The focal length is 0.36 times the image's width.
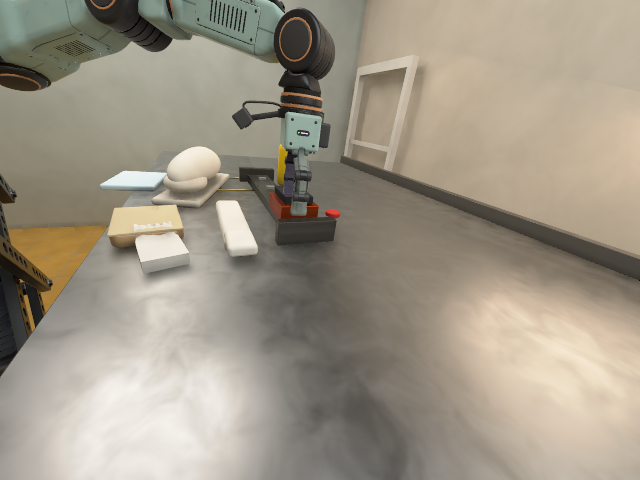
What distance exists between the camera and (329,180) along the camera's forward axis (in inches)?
48.91

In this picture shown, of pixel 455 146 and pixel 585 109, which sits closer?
pixel 585 109

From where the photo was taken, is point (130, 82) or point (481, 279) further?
point (130, 82)

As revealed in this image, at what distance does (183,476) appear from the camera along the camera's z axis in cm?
18.9

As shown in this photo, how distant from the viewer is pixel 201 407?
23.3cm

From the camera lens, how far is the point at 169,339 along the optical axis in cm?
29.6

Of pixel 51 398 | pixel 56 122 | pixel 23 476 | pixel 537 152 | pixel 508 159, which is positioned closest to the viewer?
pixel 23 476

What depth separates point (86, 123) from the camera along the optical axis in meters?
1.950

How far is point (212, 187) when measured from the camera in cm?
80.8

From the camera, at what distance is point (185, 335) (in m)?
0.304

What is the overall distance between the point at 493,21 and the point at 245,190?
1714 mm

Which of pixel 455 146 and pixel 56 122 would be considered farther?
pixel 56 122

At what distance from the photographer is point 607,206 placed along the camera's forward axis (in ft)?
3.459

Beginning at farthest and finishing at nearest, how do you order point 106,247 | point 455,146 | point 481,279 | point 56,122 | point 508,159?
point 56,122, point 455,146, point 508,159, point 481,279, point 106,247

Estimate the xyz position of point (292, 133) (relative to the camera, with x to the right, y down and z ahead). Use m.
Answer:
(-0.040, -0.154, 0.357)

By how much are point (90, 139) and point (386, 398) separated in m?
2.775

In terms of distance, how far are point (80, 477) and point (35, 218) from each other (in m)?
2.936

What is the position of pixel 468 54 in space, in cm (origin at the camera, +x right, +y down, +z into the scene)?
(92.3, -115.2, 153.5)

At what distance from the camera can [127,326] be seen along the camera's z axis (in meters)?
0.305

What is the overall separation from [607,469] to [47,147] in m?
3.068

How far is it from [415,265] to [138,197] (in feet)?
2.506

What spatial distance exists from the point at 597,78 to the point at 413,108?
1.063 meters

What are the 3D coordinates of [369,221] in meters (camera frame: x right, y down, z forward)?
(0.153, -0.057, 0.764)
